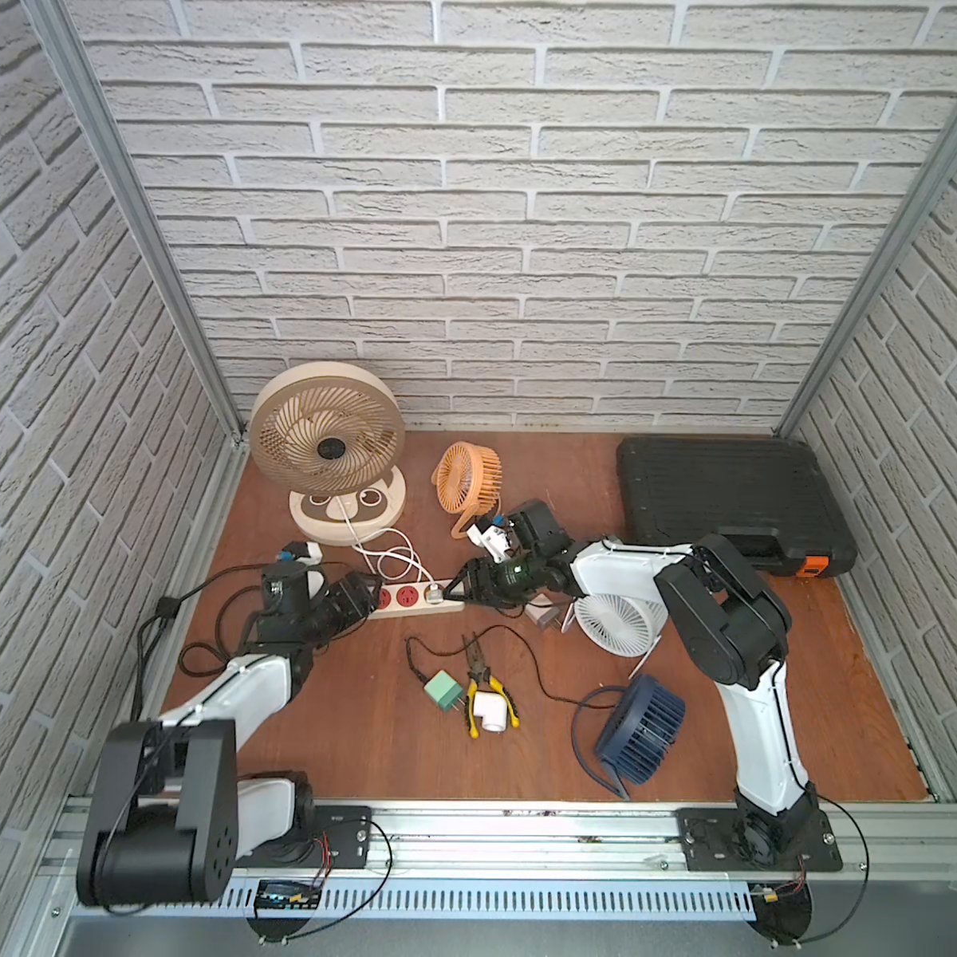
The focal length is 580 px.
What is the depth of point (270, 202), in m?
0.899
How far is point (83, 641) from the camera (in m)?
0.803
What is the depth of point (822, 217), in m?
0.915
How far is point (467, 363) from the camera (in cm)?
113.6
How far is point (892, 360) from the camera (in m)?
0.953
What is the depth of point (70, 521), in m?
0.769
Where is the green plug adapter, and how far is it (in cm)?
(442, 688), 86.0 cm
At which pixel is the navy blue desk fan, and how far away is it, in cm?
(639, 730), 72.0 cm
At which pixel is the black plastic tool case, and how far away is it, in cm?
(766, 505), 101.1 cm
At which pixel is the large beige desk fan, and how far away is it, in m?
(331, 435), 0.873 m
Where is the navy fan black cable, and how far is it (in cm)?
(608, 687), 88.6 cm
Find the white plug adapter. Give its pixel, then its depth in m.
(491, 706), 0.842 m
